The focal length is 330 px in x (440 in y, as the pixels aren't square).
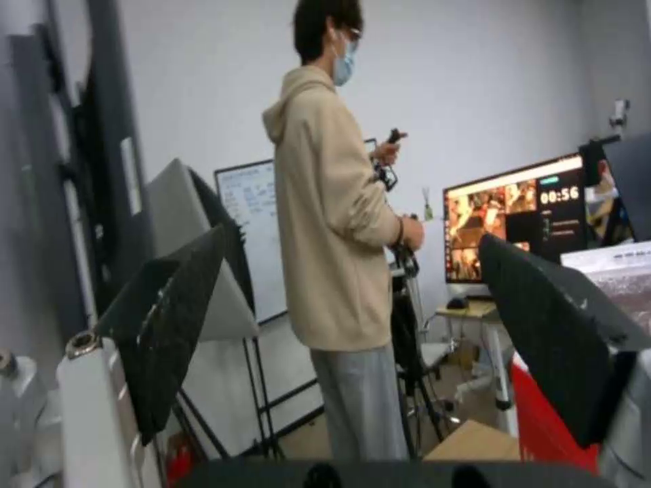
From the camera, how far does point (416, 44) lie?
3.68 meters

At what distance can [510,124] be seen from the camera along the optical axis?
13.196 ft

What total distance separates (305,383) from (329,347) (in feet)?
5.84

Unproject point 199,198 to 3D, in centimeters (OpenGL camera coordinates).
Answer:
(-52.4, 14.8, -136.9)

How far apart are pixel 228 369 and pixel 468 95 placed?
3497 millimetres

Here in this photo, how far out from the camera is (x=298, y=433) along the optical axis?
9.235 feet

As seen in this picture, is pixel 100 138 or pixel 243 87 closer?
pixel 100 138

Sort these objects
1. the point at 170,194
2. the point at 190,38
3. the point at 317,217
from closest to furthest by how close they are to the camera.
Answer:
the point at 317,217 → the point at 170,194 → the point at 190,38

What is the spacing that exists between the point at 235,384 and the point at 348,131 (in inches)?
83.29

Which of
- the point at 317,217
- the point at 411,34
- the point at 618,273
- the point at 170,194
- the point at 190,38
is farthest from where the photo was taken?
the point at 411,34

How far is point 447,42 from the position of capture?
12.611ft

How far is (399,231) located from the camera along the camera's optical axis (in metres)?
1.05

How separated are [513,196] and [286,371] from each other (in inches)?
79.74

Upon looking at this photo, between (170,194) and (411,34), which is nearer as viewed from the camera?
(170,194)

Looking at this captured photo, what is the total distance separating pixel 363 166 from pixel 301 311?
1.366ft

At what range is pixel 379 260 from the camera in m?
1.09

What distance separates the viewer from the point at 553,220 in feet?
3.95

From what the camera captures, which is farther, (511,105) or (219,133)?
(511,105)

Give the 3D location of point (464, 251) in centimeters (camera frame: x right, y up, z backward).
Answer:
(67.8, -2.3, -160.7)

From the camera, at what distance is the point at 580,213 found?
1.13 metres

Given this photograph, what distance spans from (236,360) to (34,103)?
2.28 meters

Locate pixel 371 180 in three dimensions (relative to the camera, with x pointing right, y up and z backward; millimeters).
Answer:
(141, 147, -997)

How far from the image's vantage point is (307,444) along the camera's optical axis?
2642 mm
